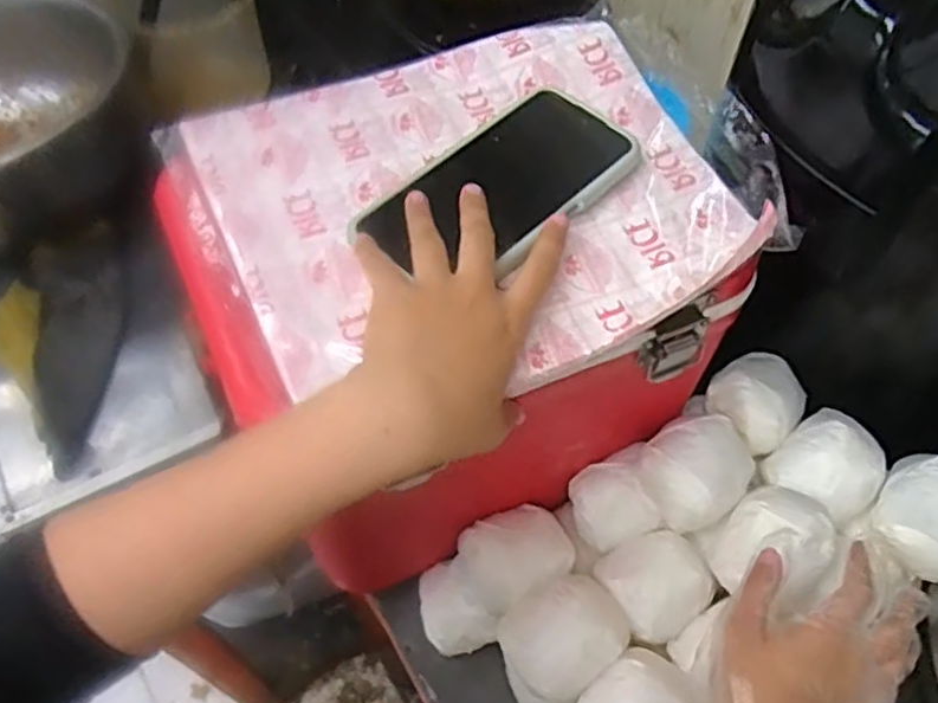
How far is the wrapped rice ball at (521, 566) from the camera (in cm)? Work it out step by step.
Edge pixels: (463, 584), (560, 522)
Real size ≈ 8.4 cm
Apparent size = sqrt((560 - 463)^2 + (584 - 522)^2) = 115 px
Focal length ≈ 750 px
Distance from the camera = focal length * real size / apparent size = 750 * 8.4 / 115 = 54.8 cm
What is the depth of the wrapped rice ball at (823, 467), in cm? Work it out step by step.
Edge pixels: (785, 439), (878, 495)
Real size ≈ 8.0 cm
Apparent size = sqrt((878 - 785)^2 + (495 - 439)^2) = 109 px
Distance from the camera = focal length * real size / apparent size = 750 * 8.0 / 109 = 55.0 cm
